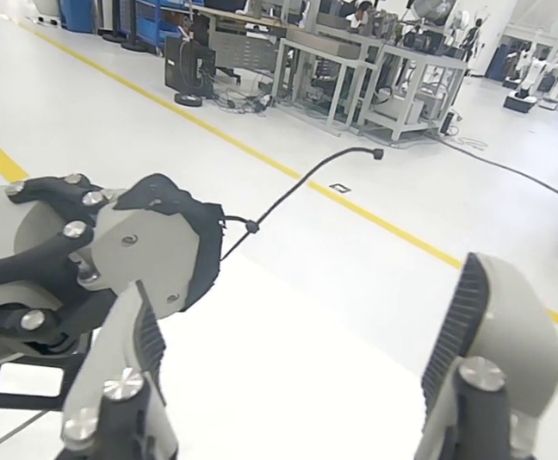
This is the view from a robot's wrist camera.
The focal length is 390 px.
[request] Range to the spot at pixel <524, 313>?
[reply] About 8.2 cm
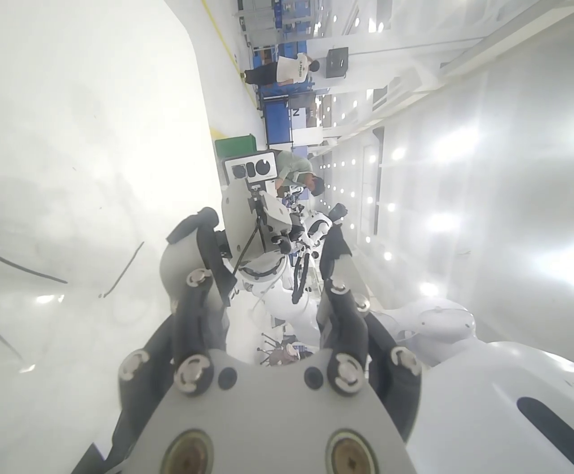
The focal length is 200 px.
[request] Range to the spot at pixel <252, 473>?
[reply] About 4.4 cm
